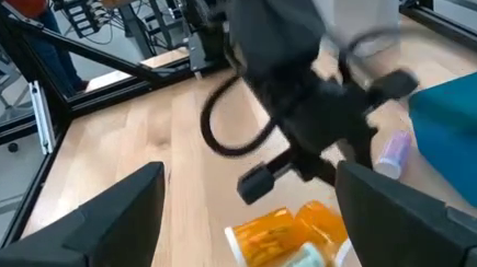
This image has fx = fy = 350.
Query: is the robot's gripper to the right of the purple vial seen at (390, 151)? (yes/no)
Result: No.
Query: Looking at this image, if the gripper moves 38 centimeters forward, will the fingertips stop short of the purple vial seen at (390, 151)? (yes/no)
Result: No.
